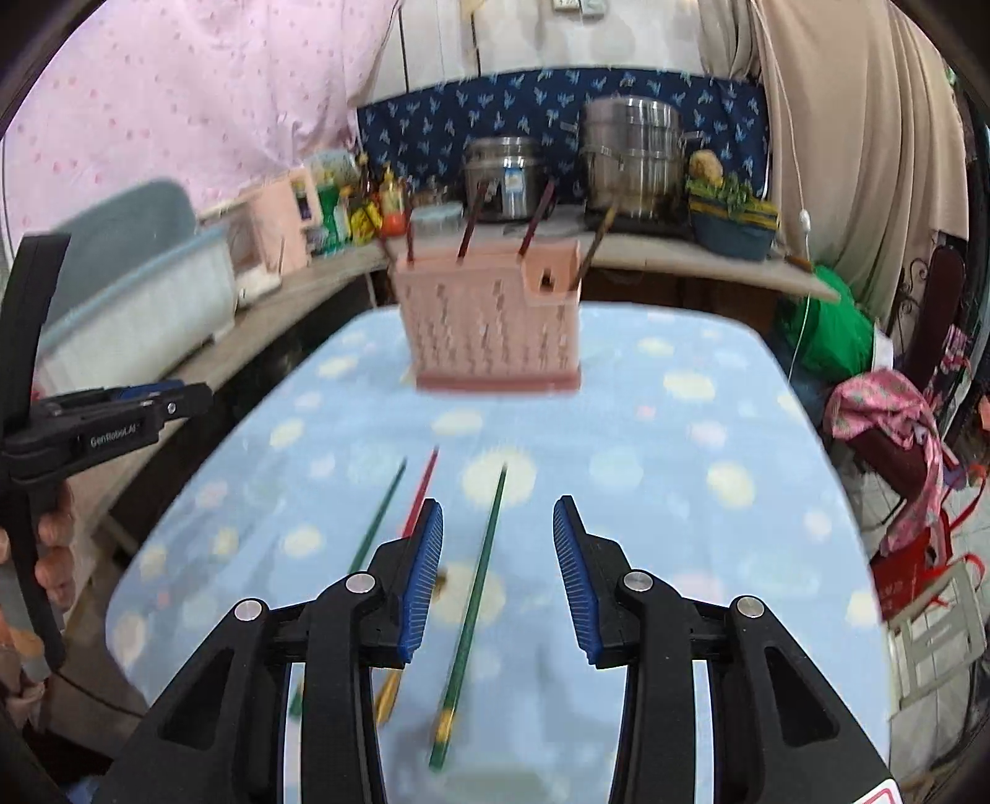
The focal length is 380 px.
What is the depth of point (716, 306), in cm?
80.0
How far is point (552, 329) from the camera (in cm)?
36.1
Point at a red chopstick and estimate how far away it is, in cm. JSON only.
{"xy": [424, 484], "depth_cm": 32.0}
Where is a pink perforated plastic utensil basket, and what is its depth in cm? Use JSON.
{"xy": [493, 322], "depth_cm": 36.3}
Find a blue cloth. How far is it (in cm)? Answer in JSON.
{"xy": [685, 450], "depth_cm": 31.4}
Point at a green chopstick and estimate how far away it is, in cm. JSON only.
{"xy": [445, 724], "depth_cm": 16.4}
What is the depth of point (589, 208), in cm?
90.1
